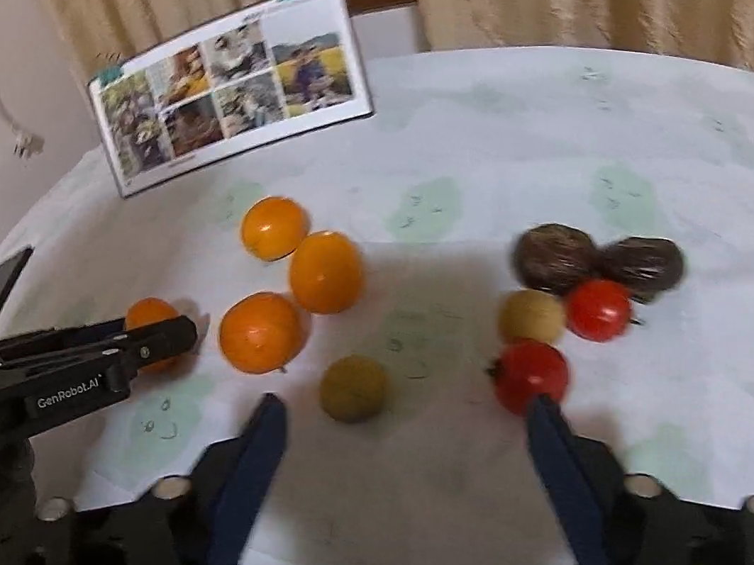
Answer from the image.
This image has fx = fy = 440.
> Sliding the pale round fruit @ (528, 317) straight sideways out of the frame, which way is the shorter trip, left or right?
Right.
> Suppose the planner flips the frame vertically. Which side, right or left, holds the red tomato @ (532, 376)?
Right.
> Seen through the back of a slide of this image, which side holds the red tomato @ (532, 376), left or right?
Left.
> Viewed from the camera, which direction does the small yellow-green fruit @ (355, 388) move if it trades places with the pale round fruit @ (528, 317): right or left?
Right.
